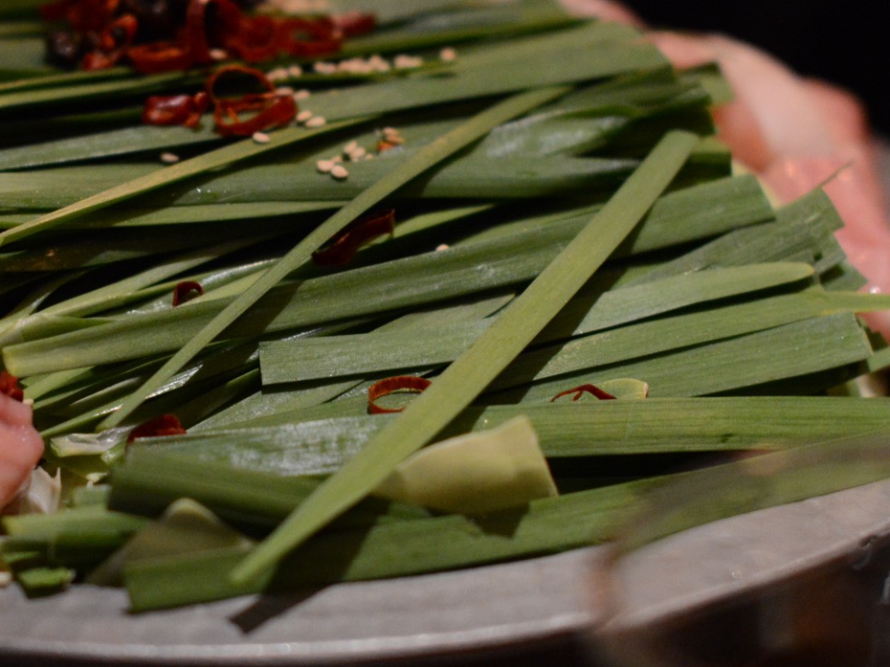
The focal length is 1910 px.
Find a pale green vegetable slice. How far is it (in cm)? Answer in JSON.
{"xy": [478, 356], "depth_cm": 30.0}
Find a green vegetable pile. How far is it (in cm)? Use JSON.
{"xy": [334, 251], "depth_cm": 32.4}
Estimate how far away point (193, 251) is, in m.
0.329
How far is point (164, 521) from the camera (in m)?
0.277
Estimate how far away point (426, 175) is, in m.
0.336
